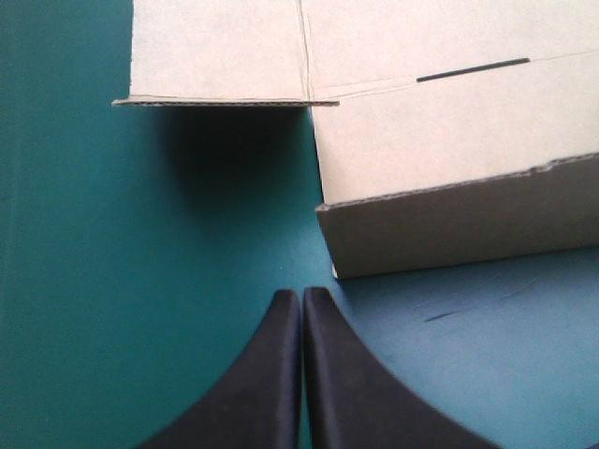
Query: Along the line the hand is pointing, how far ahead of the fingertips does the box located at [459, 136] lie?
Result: 132 mm
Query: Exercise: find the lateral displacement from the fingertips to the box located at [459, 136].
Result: 83 mm right
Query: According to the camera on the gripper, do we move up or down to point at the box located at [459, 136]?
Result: up
